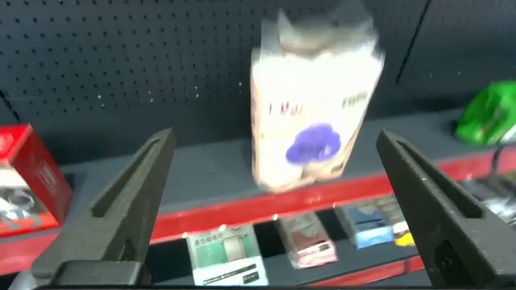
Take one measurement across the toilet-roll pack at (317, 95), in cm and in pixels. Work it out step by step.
Real span ~ 14.9 cm
Endpoints: (251, 97), (372, 94)
Apparent span = sqrt((372 - 251)**2 + (97 - 94)**2) = 121 px
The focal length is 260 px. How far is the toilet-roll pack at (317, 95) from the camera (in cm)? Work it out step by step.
Distance = focal length * real span / apparent span = 260 * 14.9 / 121 = 32.0 cm
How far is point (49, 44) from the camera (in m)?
0.470
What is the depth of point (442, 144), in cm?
48.0
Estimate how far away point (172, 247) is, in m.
0.718
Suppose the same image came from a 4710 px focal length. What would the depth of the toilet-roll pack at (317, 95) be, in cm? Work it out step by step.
Distance = focal length * real span / apparent span = 4710 * 14.9 / 121 = 580.0 cm
